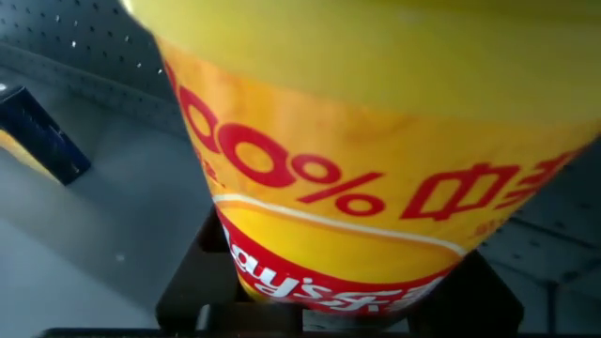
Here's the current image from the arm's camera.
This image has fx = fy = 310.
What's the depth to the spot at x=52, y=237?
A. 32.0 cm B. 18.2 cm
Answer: A
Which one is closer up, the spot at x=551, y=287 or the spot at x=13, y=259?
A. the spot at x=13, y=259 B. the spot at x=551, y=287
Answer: B
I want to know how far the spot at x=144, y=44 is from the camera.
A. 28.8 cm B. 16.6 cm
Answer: A
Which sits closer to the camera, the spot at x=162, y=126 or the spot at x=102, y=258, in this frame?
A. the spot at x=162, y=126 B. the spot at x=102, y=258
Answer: B
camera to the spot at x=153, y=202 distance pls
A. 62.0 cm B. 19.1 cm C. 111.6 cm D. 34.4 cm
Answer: D
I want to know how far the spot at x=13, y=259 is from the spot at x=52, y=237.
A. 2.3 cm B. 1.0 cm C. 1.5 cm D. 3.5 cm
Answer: D
